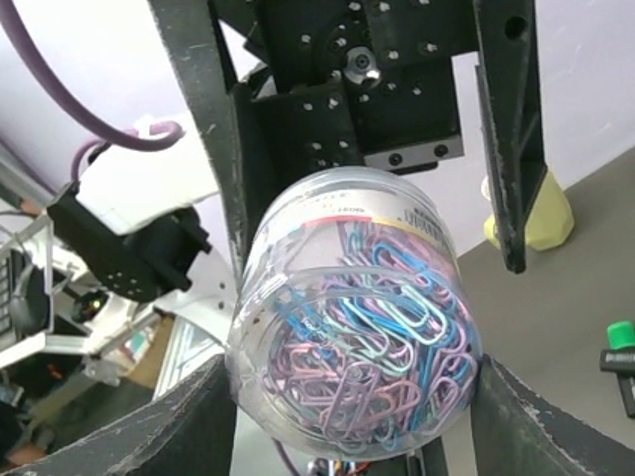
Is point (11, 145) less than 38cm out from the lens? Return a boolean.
False

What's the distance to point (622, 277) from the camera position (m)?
0.633m.

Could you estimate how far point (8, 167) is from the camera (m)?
0.851m.

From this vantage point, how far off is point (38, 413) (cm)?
370.7cm.

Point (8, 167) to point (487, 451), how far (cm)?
87.5cm.

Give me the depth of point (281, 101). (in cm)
24.4cm.

